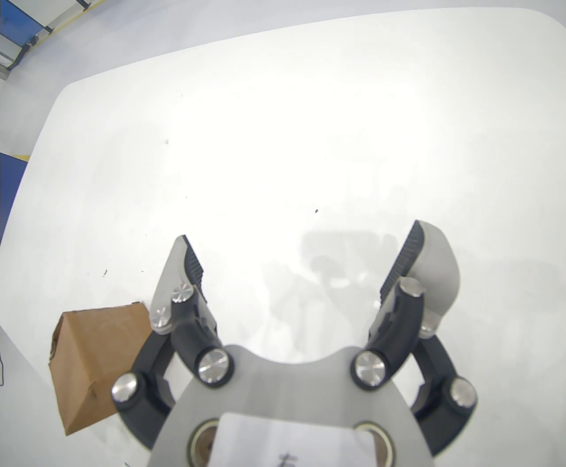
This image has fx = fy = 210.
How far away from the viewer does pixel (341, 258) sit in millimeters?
~193 millimeters

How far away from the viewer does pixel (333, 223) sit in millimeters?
~202 millimeters

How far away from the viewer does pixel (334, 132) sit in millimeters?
~223 millimeters

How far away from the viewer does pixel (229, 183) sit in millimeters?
~251 millimeters

